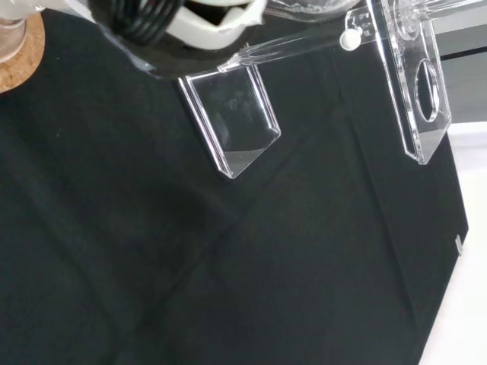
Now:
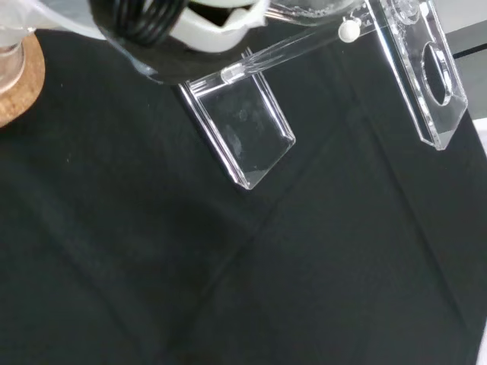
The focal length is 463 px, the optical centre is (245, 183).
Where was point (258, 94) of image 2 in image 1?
[250, 86]
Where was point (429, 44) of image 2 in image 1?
[424, 61]
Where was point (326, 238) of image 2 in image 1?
[299, 231]
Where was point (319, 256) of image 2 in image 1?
[291, 248]
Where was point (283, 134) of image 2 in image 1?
[269, 127]
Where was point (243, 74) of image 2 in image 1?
[238, 64]
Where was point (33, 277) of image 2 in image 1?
[14, 250]
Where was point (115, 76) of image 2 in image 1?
[112, 54]
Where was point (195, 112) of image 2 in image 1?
[187, 97]
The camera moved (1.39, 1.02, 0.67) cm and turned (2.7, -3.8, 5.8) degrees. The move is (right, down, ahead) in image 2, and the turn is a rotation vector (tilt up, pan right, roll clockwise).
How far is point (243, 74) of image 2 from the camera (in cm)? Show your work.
Match in image 1: (238, 64)
Lens distortion: small
Corrected for the turn = (238, 64) rotated by (-2.7, 3.8, -5.8) degrees = (258, 87)
Disparity in x = 258 - 243 = 15 px
Pixels from centre = 258 - 245 = 13 px
Depth = (focal length * move right - pixels from centre * move ahead) / disparity = (463 * 1.39 - 13 * 0.67) / 15 = (643.57 - 8.71) / 15 = 634.86 / 15 = 42.3 cm
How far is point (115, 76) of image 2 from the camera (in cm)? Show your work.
Match in image 1: (112, 54)
Lens distortion: small
Corrected for the turn = (112, 54) rotated by (-2.7, 3.8, -5.8) degrees = (135, 91)
Disparity in x = 135 - 115 = 20 px
Pixels from centre = 135 - 245 = -110 px
Depth = (focal length * move right - pixels from centre * move ahead) / disparity = (463 * 1.39 - (-110) * 0.67) / 20 = (643.57 - (-73.7)) / 20 = 717.27 / 20 = 35.9 cm
